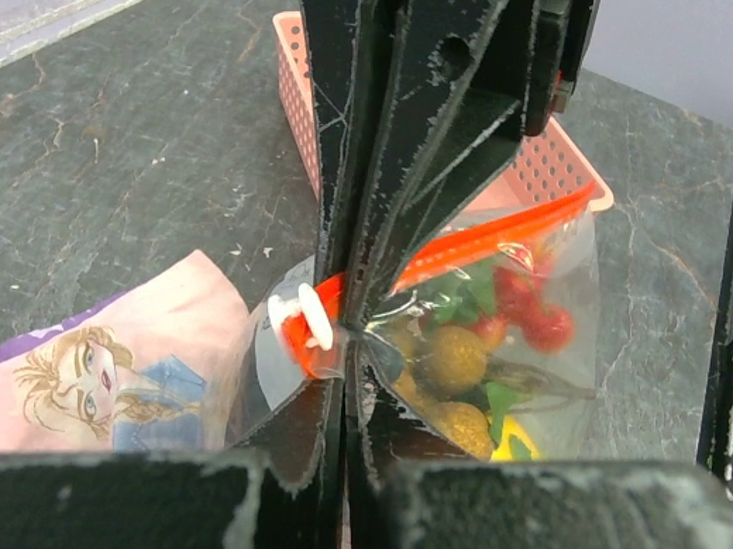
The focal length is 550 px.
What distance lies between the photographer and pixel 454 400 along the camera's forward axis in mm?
210

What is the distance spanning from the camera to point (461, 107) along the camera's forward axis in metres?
0.15

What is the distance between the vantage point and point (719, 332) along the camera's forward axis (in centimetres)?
47.1

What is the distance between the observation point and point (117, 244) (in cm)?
42.3

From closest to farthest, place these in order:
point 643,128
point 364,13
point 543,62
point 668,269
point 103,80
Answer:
point 364,13, point 543,62, point 668,269, point 103,80, point 643,128

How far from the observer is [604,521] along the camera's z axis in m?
0.03

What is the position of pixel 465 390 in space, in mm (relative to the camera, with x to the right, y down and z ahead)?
(38, 45, 214)

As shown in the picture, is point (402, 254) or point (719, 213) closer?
point (402, 254)

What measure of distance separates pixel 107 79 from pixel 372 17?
20.57 inches

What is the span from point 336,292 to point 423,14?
0.07 metres

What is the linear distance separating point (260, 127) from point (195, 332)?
26.3cm

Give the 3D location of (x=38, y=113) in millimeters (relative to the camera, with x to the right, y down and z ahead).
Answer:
(-305, -150, 502)

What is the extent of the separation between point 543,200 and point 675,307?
146 mm

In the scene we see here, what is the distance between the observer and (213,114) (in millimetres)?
540

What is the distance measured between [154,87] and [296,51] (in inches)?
5.89

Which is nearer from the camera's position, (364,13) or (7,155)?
(364,13)

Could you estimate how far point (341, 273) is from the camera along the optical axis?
6.03 inches

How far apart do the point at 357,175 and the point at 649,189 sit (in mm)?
532

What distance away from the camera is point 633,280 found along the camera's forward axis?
1.604 feet

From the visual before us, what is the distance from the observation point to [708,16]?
2.144 ft

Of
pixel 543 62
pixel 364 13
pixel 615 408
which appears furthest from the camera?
pixel 615 408

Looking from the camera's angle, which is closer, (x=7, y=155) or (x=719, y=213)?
(x=7, y=155)

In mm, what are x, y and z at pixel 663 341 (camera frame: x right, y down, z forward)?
(243, 55, 452)
